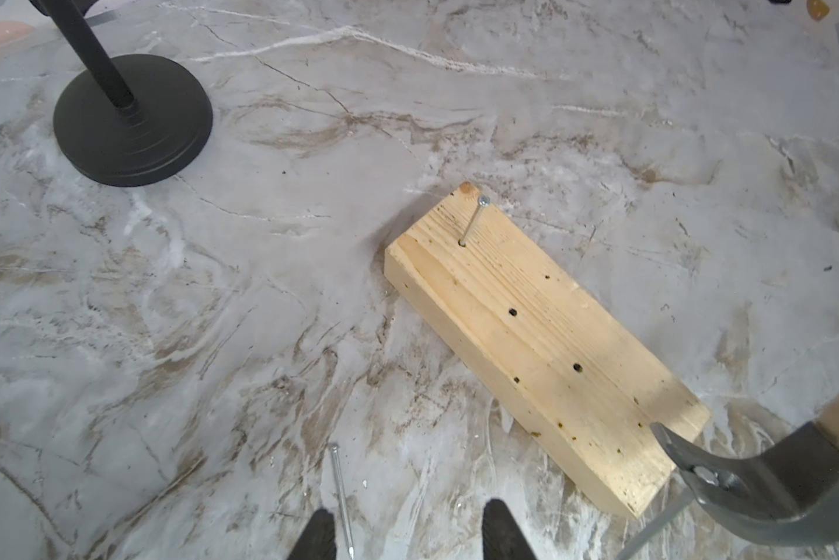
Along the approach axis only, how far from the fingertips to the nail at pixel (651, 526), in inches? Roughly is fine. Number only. 3
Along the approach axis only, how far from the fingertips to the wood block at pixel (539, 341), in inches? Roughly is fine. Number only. 5
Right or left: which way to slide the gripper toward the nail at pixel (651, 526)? right
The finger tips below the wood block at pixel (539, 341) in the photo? yes
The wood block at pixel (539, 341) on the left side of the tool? no
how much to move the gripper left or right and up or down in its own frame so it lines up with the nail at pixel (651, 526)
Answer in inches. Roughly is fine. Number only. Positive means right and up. (6, -5)
